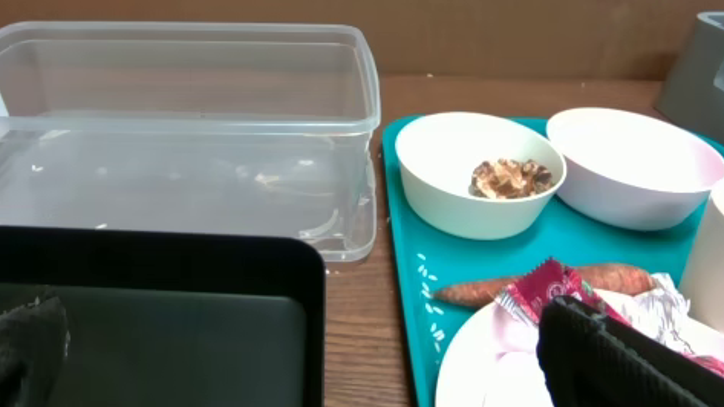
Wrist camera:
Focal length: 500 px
Prompt: What distance lies between the whitish bowl near column 447, row 143 and the tips of the gripper in centimeters?
Response: Around 33.4 cm

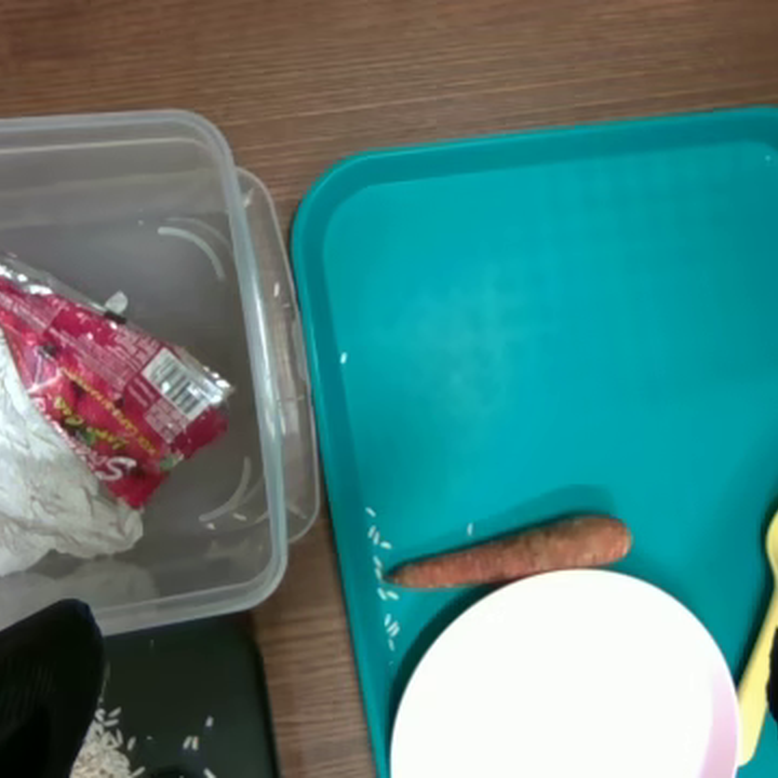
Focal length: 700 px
Prompt: What distance lies between the red foil wrapper and the tips of the gripper in centimeters?
Response: Around 26.8 cm

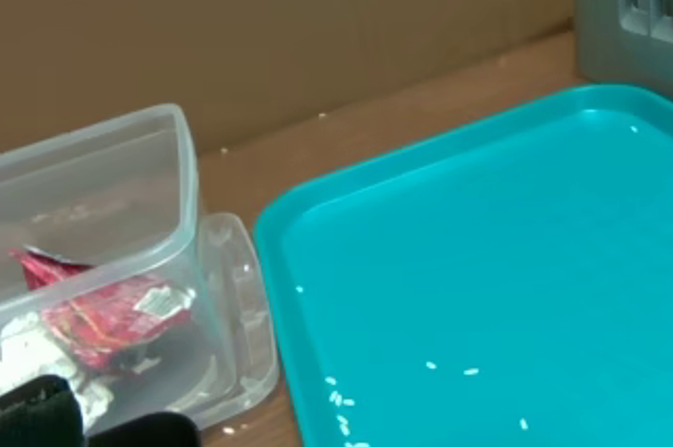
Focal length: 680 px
Prompt: What distance lies between the red foil wrapper and the tips of the gripper in centimeters?
Response: Around 24.6 cm

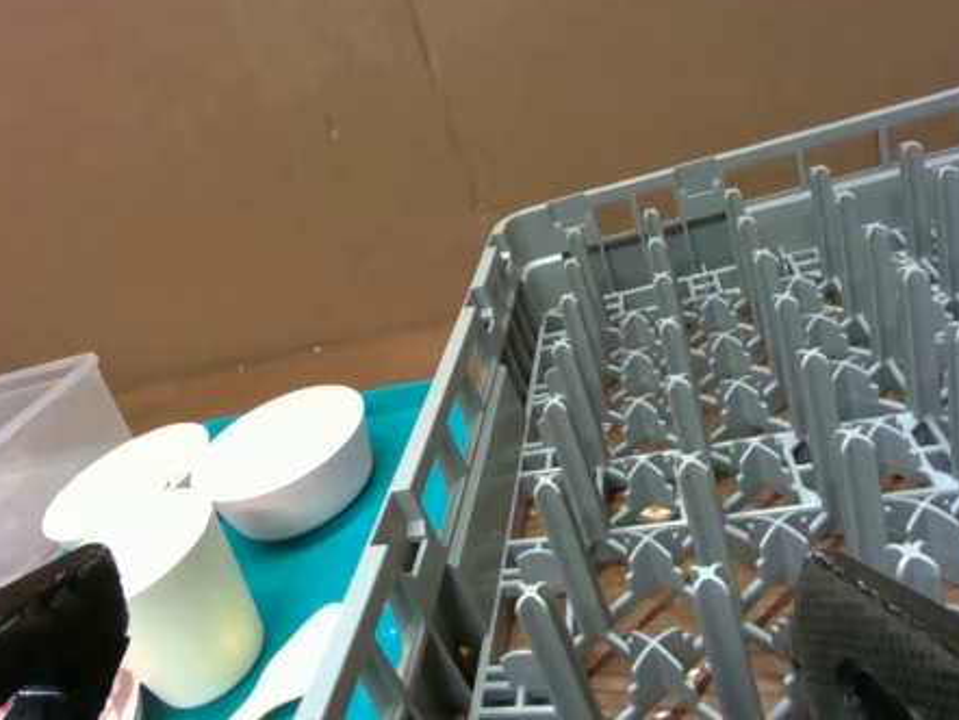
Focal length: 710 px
Prompt: What distance lies between the whitish bowl near column 285, row 495 and the tips of the gripper in centimeters?
Response: Around 34.0 cm

